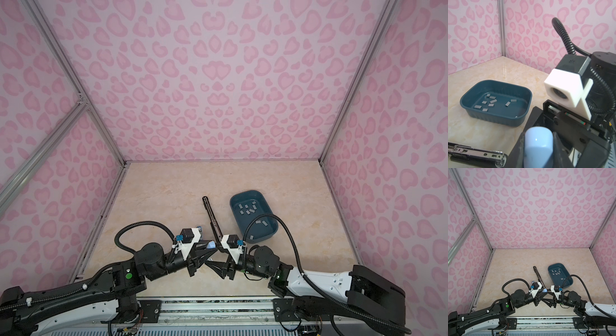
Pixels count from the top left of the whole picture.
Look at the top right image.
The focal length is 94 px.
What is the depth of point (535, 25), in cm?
66.4
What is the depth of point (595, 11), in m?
0.494
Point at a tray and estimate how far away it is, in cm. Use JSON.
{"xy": [494, 118], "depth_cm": 31.9}
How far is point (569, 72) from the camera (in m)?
0.092
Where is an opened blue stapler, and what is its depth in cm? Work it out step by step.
Pixel: (538, 141)
Edges: (524, 147), (553, 147)
Size in pixels = 553 - 524 = 29 px
Physical size: about 2.3 cm
Depth = focal length * physical size / size in pixels = 94 * 2.3 / 29 = 7.5 cm
